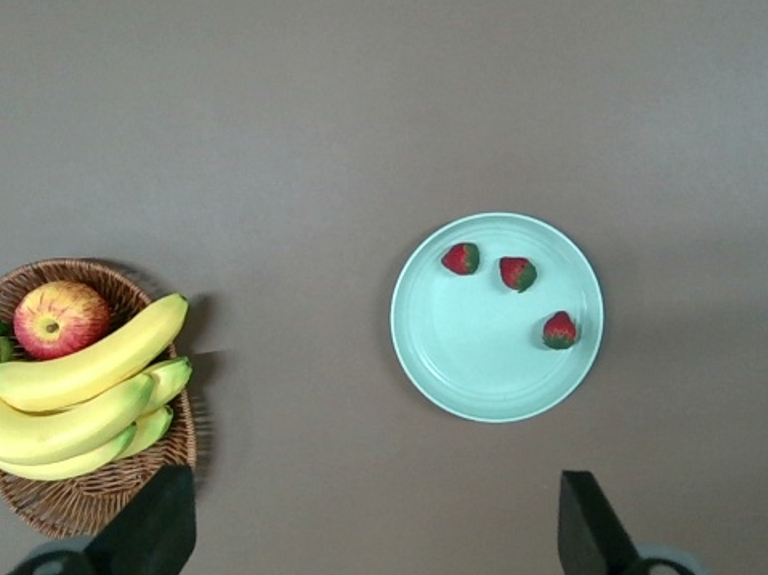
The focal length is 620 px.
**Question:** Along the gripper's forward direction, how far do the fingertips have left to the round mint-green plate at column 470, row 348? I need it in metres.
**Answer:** Roughly 0.435 metres.

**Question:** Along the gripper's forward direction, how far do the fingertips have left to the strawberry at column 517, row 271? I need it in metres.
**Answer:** Roughly 0.414 metres.

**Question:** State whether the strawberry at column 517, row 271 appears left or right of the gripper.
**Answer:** Going by the photo, right.

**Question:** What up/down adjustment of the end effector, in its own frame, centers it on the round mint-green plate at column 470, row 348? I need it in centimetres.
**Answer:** It's 5.1 centimetres down.

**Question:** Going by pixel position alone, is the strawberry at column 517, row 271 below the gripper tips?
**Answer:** No.

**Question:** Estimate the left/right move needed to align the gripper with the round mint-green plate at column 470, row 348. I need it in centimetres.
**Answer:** Roughly 6.1 centimetres right.

